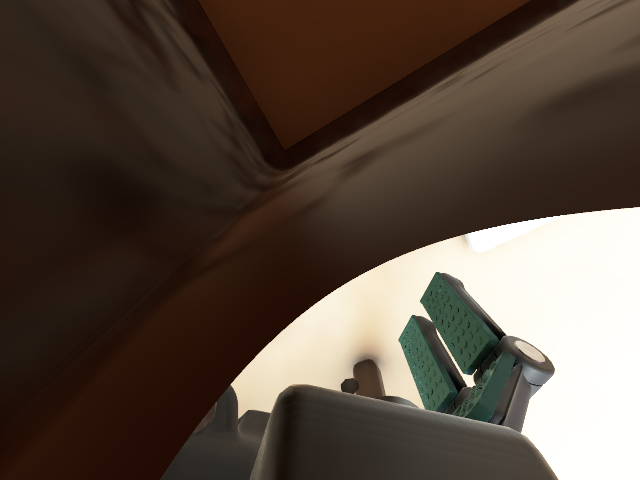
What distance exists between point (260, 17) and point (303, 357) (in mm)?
320

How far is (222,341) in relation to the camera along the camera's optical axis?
22 millimetres

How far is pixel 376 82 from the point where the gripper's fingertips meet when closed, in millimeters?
152

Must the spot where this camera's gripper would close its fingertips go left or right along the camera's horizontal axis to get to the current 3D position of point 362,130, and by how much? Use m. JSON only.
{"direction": "right", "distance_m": 0.027}

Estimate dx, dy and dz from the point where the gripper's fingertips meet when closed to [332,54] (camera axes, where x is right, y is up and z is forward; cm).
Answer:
(0.9, 15.5, 3.9)

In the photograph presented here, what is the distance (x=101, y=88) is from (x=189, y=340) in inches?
3.40

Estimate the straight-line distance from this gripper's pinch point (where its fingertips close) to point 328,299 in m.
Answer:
0.131

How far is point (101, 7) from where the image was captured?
88 millimetres

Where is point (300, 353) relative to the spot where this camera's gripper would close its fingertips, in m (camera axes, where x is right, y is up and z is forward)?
(-0.023, -0.112, 0.158)

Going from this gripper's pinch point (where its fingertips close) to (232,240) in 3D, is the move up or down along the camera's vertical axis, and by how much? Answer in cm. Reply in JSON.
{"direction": "up", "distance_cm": 2.4}

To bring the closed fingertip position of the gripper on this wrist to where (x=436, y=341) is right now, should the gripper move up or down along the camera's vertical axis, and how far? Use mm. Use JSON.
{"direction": "down", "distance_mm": 28}

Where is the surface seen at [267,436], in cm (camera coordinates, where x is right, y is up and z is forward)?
(-0.5, -1.9, 2.4)

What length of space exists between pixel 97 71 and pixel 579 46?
11.9 centimetres

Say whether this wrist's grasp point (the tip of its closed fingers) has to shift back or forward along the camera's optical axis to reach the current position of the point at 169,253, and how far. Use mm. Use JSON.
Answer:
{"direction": "back", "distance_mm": 74}

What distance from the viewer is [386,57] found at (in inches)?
6.81

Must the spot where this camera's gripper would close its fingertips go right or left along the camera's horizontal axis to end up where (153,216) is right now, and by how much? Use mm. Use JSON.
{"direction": "left", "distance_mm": 45}

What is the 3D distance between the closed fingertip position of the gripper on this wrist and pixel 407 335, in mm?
59

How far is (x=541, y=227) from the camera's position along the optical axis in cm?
22.1

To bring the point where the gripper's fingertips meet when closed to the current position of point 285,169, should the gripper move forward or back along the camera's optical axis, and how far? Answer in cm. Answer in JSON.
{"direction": "forward", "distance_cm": 6.0}

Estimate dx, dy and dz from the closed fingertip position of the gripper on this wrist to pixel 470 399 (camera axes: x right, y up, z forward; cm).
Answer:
(4.2, -2.1, -6.5)
